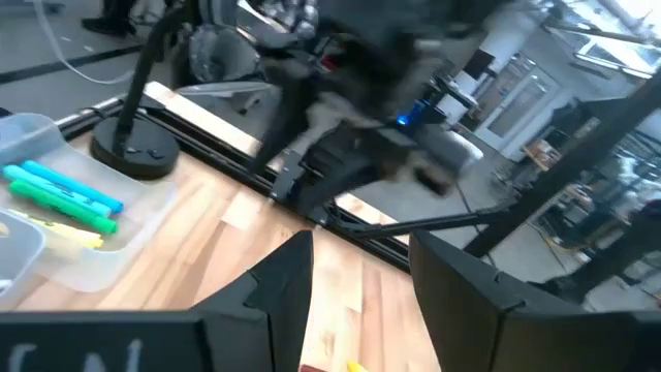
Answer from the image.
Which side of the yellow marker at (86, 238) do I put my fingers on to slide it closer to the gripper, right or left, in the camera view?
left

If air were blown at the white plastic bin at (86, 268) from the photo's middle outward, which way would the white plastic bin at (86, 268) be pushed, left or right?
left

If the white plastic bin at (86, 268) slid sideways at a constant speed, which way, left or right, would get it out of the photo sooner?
left

